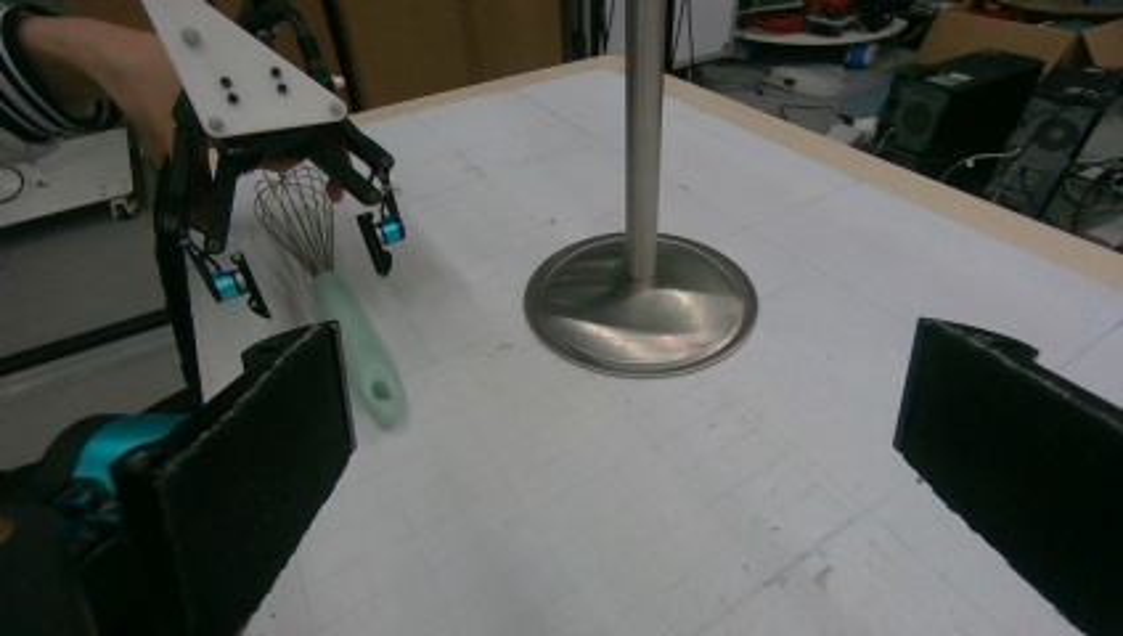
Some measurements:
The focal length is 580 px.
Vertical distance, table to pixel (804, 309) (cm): 0
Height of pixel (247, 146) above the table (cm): 12
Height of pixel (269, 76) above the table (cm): 15
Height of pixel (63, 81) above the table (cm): 15
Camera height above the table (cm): 23
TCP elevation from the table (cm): 15
